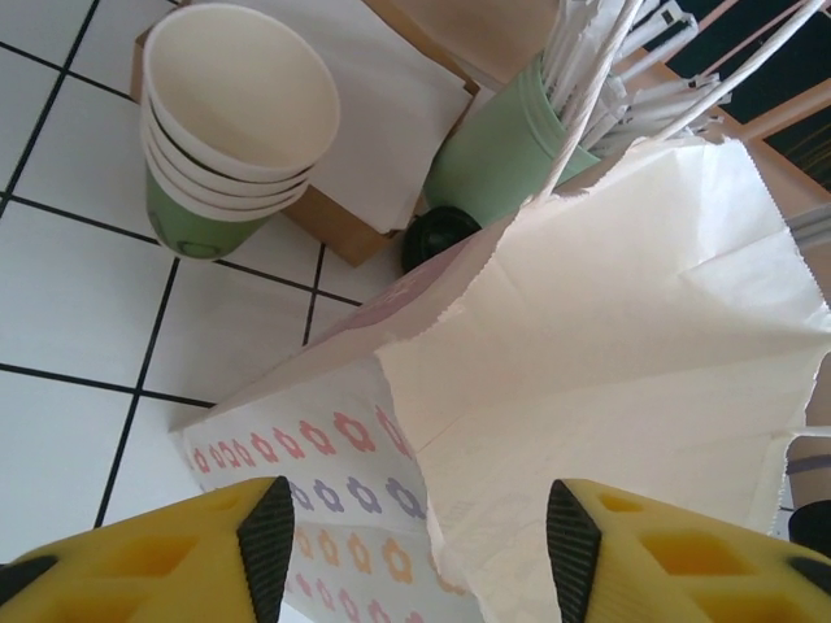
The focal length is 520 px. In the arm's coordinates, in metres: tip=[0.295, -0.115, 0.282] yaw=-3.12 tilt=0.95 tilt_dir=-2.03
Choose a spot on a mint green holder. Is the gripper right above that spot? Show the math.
Mint green holder: pixel (495, 162)
Spot straight below the gripper: (175, 496)
Gap right in the picture ~ 0.185 m
Gap up in the picture ~ 0.252 m
Picture right, in the arm's axes = (cos(yaw), sin(yaw)) = (cos(-3.12), sin(-3.12)) = (-1.000, -0.022)
Picture up, in the arm's axes = (-sin(yaw), cos(yaw)) = (0.022, -1.000)
Move = gap right * picture right + gap up * picture up = 0.185 * (-1.000, -0.022) + 0.252 * (0.022, -1.000) = (-0.179, -0.256) m
Target = tip + move = (0.295, -0.115) + (-0.179, -0.256) = (0.116, -0.371) m
Length of the move = sqrt((-0.179)**2 + (-0.256)**2) = 0.312 m
Lined up (within 0.02 m)? 0.312 >= 0.02, so no
